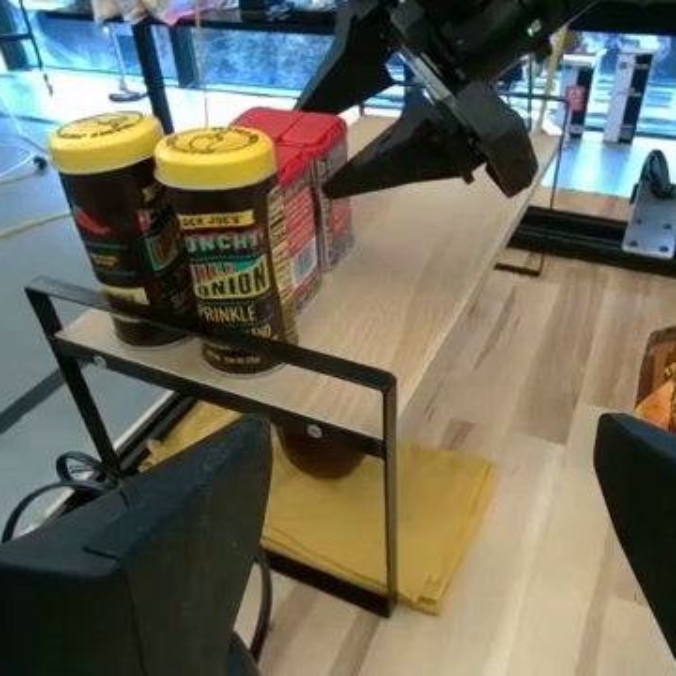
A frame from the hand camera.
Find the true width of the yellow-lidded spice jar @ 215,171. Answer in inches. 1.7 in or so.
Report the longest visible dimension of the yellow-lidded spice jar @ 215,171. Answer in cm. 9.0 cm.
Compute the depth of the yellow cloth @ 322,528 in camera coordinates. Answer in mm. It's 393 mm away.
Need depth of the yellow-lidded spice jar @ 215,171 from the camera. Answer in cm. Its depth is about 23.9 cm.
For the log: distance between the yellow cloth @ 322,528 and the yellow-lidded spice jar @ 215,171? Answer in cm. They're about 24.4 cm apart.
